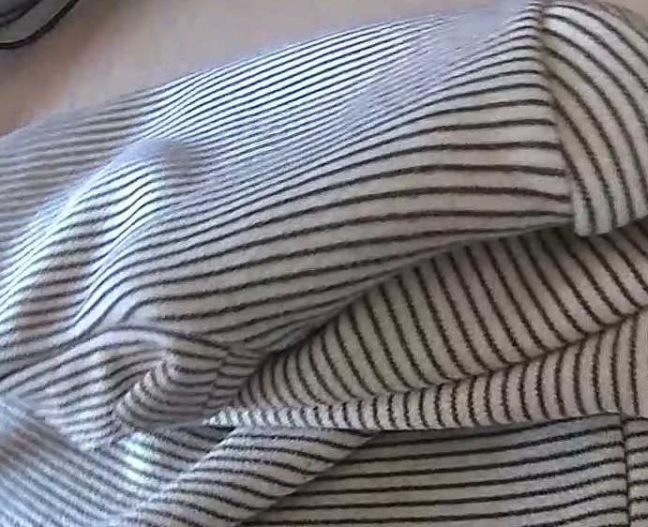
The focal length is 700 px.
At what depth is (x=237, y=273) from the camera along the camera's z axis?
0.463 ft

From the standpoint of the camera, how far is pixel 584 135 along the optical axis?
0.392ft

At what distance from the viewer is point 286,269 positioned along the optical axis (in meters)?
0.14

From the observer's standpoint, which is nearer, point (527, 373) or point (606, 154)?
point (606, 154)

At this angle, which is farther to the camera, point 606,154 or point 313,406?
point 313,406

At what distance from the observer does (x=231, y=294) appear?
14.2cm

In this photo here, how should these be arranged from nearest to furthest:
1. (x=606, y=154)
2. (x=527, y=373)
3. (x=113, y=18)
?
(x=606, y=154), (x=527, y=373), (x=113, y=18)

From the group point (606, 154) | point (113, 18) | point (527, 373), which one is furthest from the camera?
point (113, 18)

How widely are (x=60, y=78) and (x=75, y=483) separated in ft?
0.95

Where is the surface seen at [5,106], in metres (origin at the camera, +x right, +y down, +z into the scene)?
(-0.199, -0.109, 0.413)

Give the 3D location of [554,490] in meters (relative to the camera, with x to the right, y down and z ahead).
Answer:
(0.050, 0.046, 0.138)

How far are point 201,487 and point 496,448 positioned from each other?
69mm

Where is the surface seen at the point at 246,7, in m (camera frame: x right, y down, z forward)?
(-0.037, -0.137, 0.354)

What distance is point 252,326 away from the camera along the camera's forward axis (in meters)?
0.14

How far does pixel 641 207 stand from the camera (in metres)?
0.12

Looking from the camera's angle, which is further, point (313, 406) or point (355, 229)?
point (313, 406)

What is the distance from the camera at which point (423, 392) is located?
14.9 centimetres

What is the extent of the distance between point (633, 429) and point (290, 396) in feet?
0.26

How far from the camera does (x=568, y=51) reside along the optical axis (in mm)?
121

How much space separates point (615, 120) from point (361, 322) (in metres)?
0.07

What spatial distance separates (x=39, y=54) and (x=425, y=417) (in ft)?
1.32

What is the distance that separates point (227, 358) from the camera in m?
0.15
